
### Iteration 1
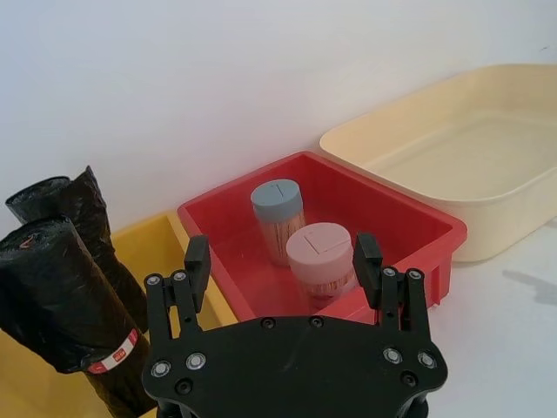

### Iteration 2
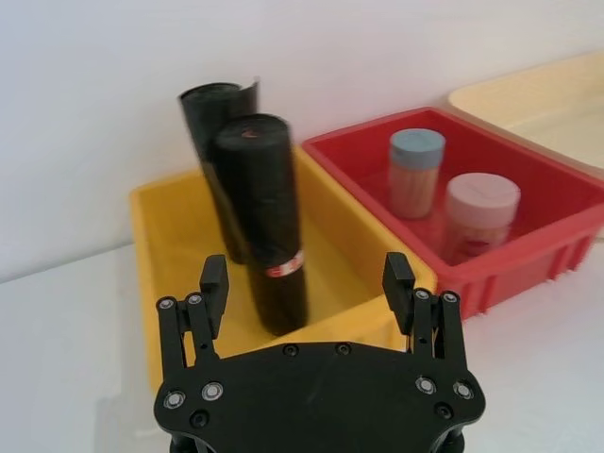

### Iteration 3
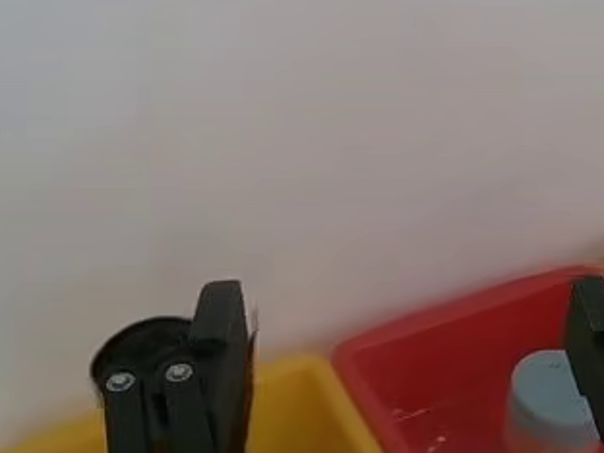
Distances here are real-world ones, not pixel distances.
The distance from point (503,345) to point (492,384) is 29 mm.
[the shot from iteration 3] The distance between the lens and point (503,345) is 475 mm.
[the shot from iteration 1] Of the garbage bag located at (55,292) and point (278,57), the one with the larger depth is point (278,57).
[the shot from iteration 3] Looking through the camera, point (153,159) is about 357 mm away.
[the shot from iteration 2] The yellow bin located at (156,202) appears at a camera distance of 381 mm.
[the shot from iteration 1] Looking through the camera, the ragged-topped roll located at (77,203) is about 271 mm away.
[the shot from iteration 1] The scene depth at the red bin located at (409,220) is 325 mm.
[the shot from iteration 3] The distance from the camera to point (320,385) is 427 mm.
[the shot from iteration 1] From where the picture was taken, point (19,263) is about 165 mm away.
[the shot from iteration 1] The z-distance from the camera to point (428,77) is 558 mm.
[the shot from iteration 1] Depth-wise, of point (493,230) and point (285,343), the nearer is point (285,343).
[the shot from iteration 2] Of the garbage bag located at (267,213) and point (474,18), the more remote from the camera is point (474,18).
